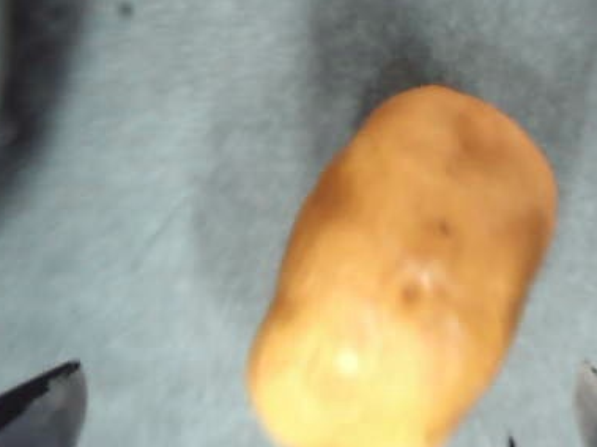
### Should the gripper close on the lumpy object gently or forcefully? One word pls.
Gently

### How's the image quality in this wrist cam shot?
It's fairly blurry and low-res, with bright glare on the nearest object.

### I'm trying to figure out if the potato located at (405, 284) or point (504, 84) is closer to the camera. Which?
The potato located at (405, 284)

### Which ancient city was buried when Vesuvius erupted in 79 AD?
Pompeii was buried by the eruption, along with nearby towns like Herculaneum.

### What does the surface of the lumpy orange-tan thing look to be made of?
Smooth, shiny plastic or rubber-like material

